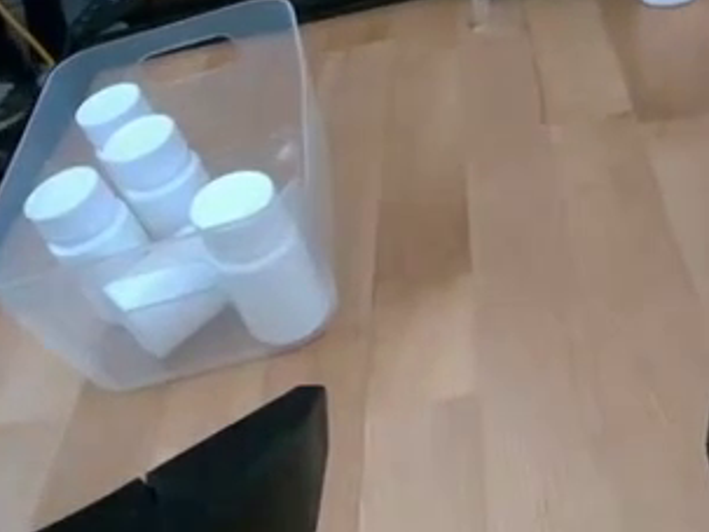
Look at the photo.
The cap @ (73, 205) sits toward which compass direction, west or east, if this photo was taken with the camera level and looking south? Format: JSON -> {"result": "east"}
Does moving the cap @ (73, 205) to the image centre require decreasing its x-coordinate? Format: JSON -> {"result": "no"}
